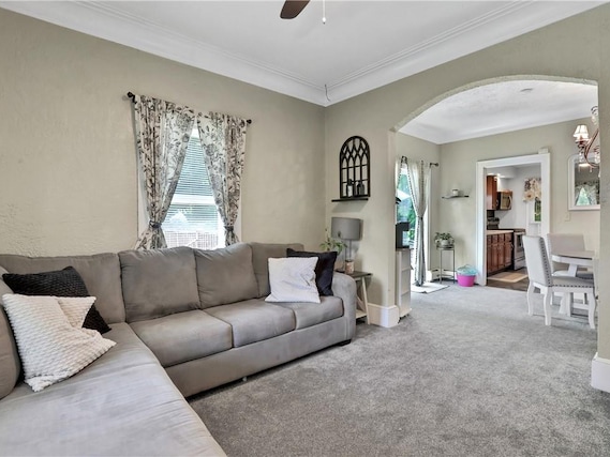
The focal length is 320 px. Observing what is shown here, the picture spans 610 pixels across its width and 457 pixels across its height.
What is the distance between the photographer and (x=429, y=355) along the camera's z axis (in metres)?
2.95

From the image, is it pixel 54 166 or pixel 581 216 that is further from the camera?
pixel 581 216

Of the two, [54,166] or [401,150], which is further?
[401,150]

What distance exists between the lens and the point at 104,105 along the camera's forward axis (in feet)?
8.89

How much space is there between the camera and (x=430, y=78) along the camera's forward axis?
10.8 ft

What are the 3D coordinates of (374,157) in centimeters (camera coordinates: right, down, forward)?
(84, -86, 387)

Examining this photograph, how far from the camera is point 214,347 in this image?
2275mm

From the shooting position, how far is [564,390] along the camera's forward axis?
7.73ft

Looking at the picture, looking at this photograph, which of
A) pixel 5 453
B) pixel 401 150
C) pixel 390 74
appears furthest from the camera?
pixel 401 150

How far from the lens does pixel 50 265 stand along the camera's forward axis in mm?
2238

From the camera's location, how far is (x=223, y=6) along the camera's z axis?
100 inches

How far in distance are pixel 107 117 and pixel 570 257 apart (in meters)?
5.28

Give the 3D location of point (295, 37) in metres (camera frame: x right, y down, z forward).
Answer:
(-0.09, -1.81, 3.00)

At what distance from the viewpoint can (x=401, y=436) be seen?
1.84 m

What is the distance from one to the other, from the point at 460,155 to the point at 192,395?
628cm

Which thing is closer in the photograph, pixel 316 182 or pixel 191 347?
pixel 191 347

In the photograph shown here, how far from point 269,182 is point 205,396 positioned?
238cm

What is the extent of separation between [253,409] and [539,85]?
4.85 m

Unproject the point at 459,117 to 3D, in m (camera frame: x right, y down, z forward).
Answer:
(2.56, -1.86, 5.33)

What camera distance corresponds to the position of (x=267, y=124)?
3.80 metres

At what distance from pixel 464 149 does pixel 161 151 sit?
5684 mm

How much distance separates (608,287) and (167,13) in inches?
157

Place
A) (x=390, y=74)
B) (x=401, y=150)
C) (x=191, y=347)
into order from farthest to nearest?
(x=401, y=150) > (x=390, y=74) > (x=191, y=347)
